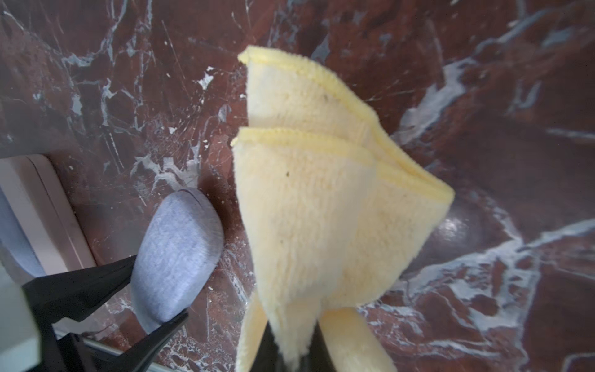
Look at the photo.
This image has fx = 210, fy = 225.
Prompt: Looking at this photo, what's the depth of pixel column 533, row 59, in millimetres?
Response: Looks like 84 millimetres.

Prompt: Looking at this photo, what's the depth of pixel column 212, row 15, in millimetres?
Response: Maybe 126 millimetres.

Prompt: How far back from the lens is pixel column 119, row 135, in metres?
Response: Pixel column 119, row 135 sits about 0.190 metres away.

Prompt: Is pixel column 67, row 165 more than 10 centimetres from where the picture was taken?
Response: Yes.

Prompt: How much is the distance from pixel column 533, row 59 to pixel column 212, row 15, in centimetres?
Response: They're about 15.9 centimetres apart.

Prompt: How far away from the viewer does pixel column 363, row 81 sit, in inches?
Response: The camera is 4.3 inches from pixel column 363, row 81.

